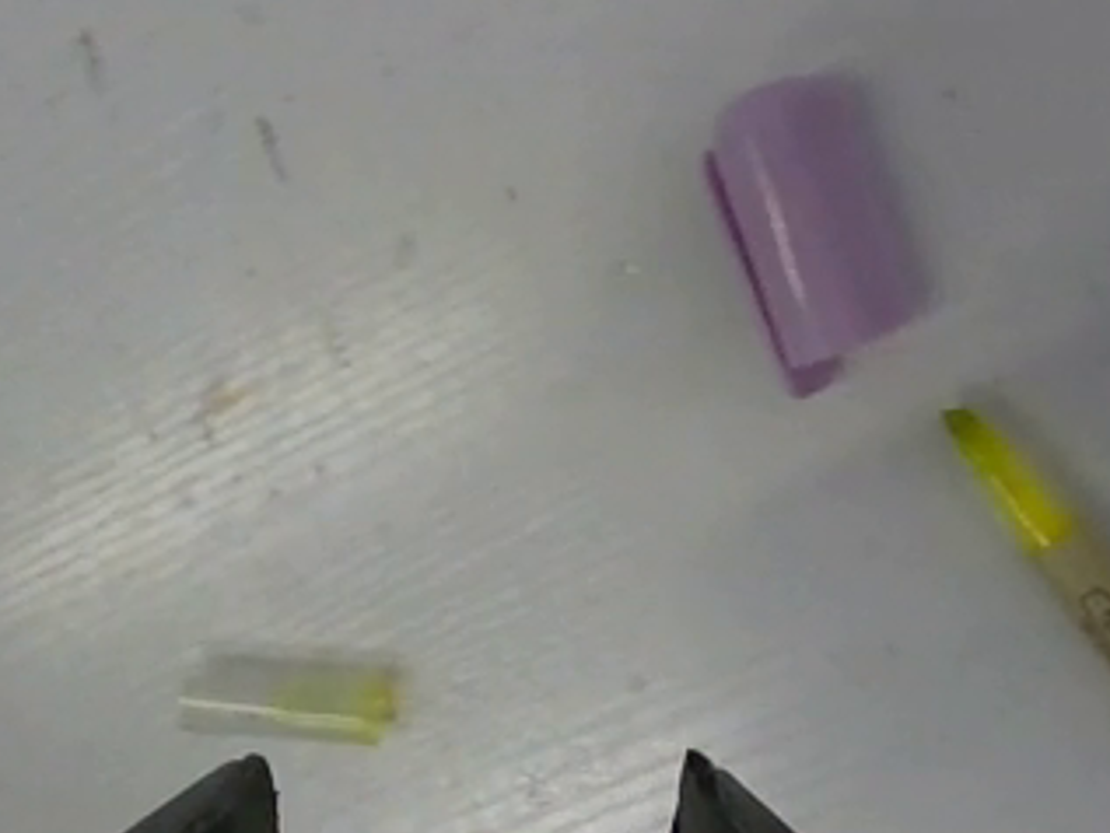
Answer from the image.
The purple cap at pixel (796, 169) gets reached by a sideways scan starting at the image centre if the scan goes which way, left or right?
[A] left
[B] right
B
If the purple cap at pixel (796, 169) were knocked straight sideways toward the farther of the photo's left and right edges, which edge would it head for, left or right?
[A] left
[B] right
A
